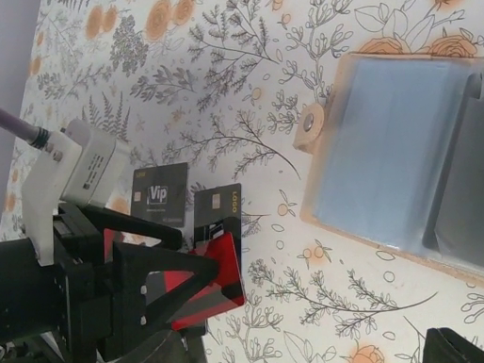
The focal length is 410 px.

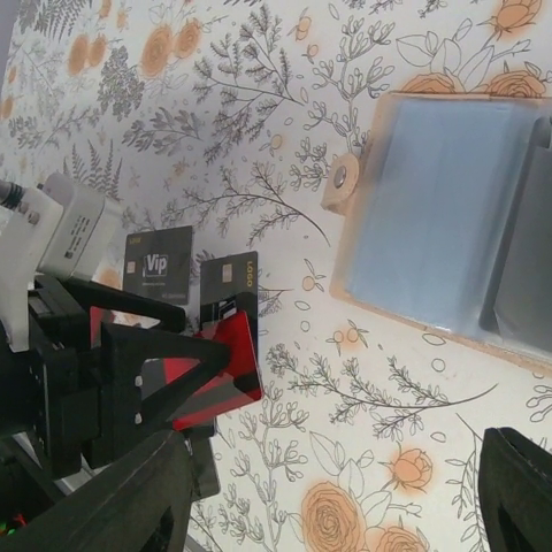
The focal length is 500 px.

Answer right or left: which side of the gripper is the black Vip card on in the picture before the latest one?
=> Left.
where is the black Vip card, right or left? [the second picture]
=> Left.
